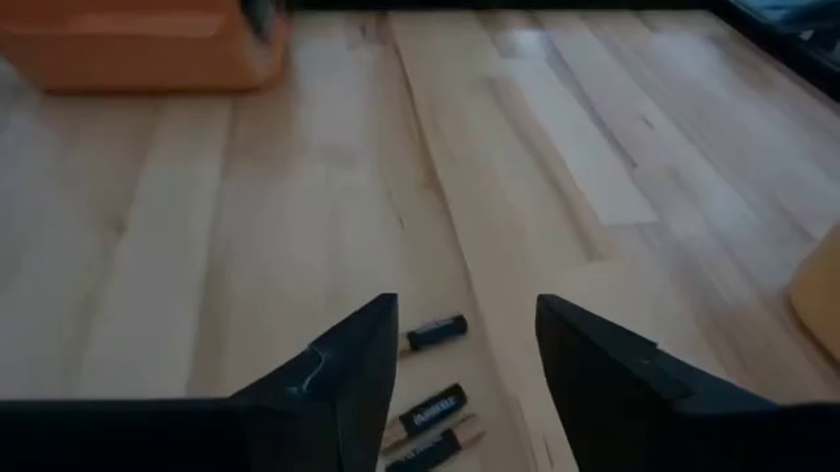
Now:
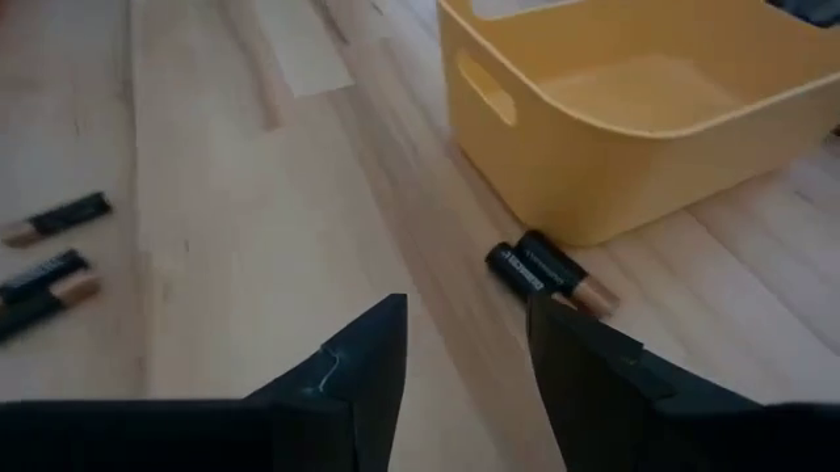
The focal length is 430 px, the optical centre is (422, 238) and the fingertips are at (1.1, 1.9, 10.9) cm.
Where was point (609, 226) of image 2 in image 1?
out of view
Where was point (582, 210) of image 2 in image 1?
out of view
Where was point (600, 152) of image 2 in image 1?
out of view
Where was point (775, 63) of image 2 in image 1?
out of view
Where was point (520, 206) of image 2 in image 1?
out of view
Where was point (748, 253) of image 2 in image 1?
out of view
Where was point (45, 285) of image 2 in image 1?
[440, 421]
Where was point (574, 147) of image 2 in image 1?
out of view
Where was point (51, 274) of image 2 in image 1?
[445, 412]
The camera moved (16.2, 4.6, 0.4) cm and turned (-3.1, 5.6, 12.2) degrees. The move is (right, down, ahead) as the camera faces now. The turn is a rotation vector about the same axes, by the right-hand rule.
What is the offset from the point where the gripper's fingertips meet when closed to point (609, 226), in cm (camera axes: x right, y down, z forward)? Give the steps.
In image 1: out of view, so can't triangulate
Depth by eye ≈ 17.8 cm
Right of the camera = (x - centre x) * depth / focal length = (609 - 422) * 17.8 / 430 = 7.7 cm
Down from the camera = (y - centre y) * depth / focal length = (226 - 238) * 17.8 / 430 = -0.5 cm
From the fingertips = (right, down, depth) - fingertips = (7.7, -0.5, 17.8) - (1.1, 1.9, 10.9) = (6.6, -2.4, 6.9) cm
Would closing now pinch that exact spot? no
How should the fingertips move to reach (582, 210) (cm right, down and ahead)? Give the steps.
In image 1: out of view, so can't triangulate
Depth by eye ≈ 16.8 cm
Right of the camera = (x - centre x) * depth / focal length = (582 - 422) * 16.8 / 430 = 6.3 cm
Down from the camera = (y - centre y) * depth / focal length = (210 - 238) * 16.8 / 430 = -1.1 cm
From the fingertips = (right, down, depth) - fingertips = (6.3, -1.1, 16.8) - (1.1, 1.9, 10.9) = (5.2, -3.0, 5.9) cm
Would closing now pinch that exact spot? no
